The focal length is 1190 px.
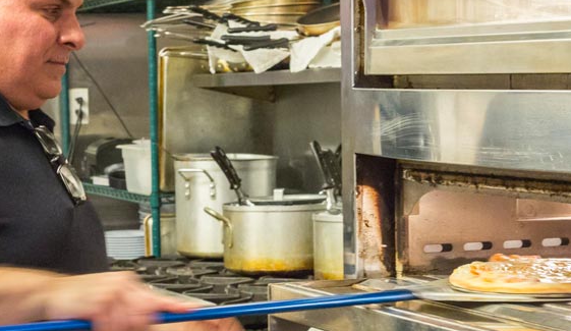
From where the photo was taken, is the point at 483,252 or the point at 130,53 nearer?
the point at 483,252

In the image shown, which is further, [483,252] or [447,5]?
[483,252]

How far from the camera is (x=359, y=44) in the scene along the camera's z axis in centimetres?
184

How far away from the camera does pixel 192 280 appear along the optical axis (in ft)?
10.8

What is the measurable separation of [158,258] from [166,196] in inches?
10.1

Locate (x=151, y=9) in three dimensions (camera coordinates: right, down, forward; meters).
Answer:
(-0.45, -0.52, 3.97)

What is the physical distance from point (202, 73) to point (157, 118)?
0.22 meters

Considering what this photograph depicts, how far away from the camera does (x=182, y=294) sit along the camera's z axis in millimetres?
2934

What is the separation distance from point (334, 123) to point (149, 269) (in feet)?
2.55

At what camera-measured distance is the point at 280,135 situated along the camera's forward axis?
4209mm

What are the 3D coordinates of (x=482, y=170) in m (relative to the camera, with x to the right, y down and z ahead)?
(0.28, 0.01, 1.69)

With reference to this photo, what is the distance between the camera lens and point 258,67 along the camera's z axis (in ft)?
11.5

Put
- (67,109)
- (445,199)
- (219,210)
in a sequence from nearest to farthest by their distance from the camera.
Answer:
1. (445,199)
2. (219,210)
3. (67,109)

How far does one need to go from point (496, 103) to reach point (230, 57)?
7.18 feet

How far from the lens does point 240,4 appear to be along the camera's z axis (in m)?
3.72

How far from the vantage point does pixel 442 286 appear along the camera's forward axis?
1646 mm

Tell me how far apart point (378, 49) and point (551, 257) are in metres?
0.48

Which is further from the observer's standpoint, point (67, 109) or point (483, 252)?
point (67, 109)

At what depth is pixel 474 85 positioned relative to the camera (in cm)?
166

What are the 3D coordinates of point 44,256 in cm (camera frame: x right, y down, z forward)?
(-36, 13, 180)

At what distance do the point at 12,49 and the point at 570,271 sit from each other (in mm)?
910

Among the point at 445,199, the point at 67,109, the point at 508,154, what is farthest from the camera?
the point at 67,109

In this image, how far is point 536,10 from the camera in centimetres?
152
